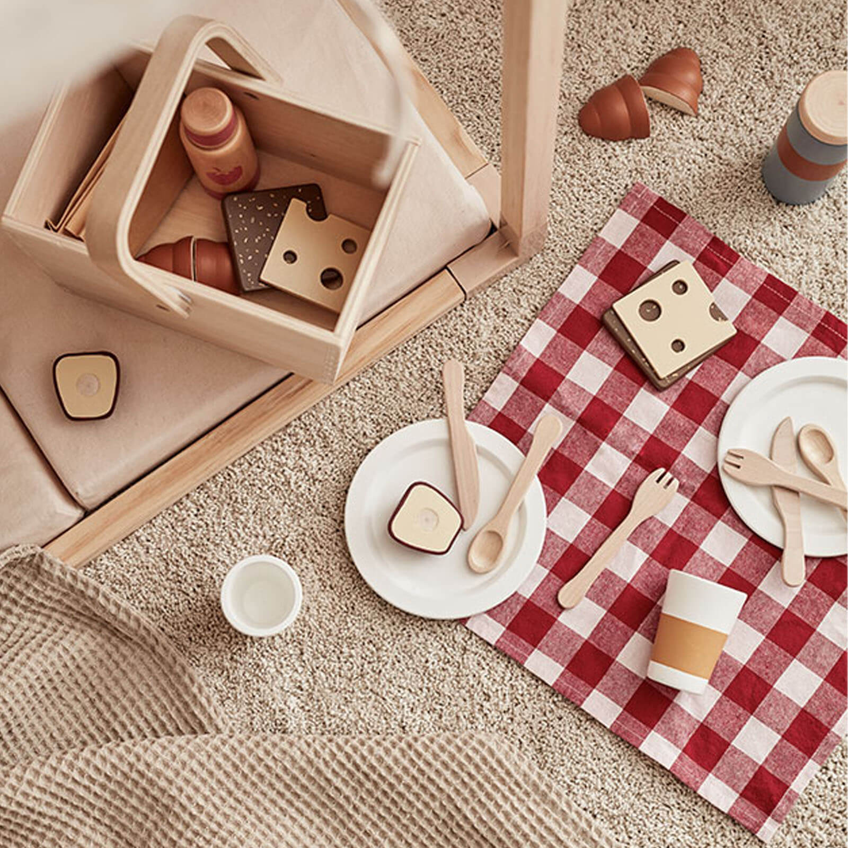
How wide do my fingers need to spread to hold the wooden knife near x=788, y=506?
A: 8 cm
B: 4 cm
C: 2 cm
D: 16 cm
C: 2 cm

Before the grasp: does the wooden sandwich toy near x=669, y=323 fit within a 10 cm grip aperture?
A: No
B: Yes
B: Yes

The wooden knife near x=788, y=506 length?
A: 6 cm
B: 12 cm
B: 12 cm

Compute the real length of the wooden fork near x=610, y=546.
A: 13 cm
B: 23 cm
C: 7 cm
A: 13 cm

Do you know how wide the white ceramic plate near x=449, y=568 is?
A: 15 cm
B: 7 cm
A: 15 cm

